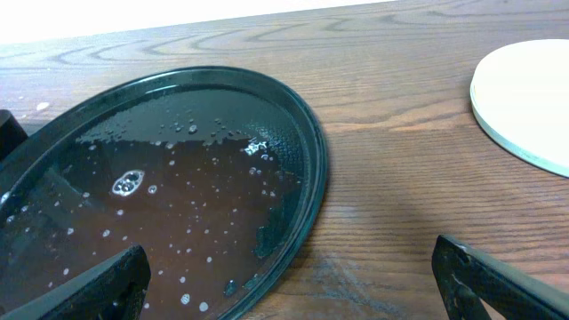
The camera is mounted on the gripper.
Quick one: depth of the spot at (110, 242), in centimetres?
Roughly 25.7 centimetres
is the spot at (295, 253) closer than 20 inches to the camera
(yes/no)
Yes
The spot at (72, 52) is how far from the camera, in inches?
Roughly 21.9 inches
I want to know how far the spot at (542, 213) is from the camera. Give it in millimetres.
Roughly 226 millimetres
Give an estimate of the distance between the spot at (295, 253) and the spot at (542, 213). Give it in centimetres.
Roughly 19.8 centimetres
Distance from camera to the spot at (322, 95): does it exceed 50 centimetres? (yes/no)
No
